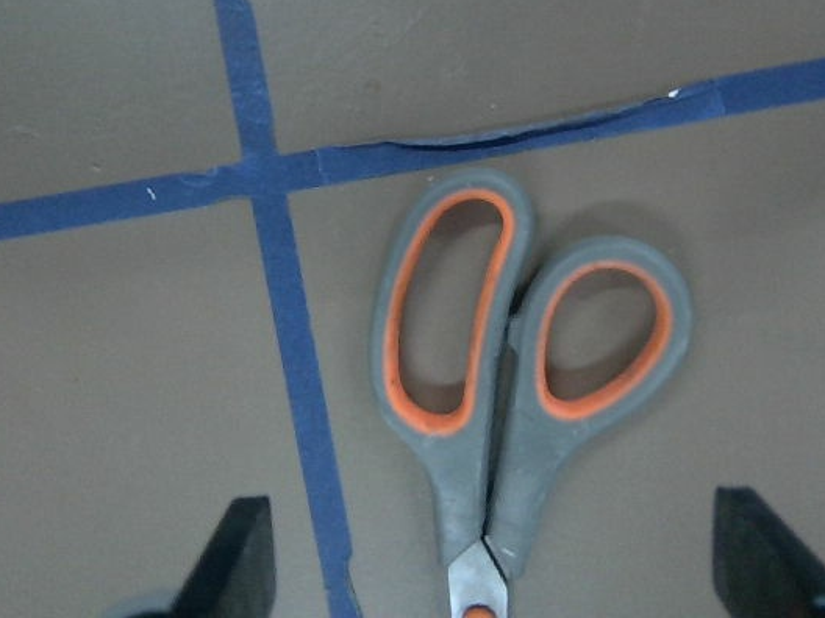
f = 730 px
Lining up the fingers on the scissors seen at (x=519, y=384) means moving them 1.0cm right and 1.9cm up.
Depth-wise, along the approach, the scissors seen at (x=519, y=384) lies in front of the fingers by 3.0cm.
